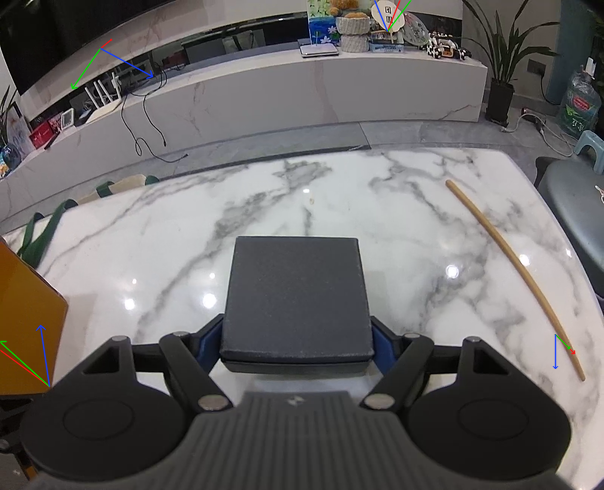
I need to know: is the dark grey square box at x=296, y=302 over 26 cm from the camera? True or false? false
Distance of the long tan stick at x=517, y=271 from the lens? It's 18.2 cm away.
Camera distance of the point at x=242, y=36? 103.9 cm.
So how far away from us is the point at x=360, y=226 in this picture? Depth: 23.2 cm.
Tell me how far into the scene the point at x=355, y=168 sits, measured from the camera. The point at x=355, y=168 sits about 27.9 cm away.
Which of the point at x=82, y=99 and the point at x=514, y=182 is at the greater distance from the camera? I'd go with the point at x=82, y=99.
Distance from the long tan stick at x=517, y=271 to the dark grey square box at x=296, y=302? The distance is about 19.3 cm.
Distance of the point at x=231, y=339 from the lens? 11.3 cm, roughly.
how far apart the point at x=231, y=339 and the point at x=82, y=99 About 173.5 cm, straight-line.
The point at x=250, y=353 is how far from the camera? It's about 10.9 cm away.
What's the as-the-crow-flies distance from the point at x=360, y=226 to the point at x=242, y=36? 133.4 cm
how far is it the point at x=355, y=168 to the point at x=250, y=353 Close to 22.7 cm.
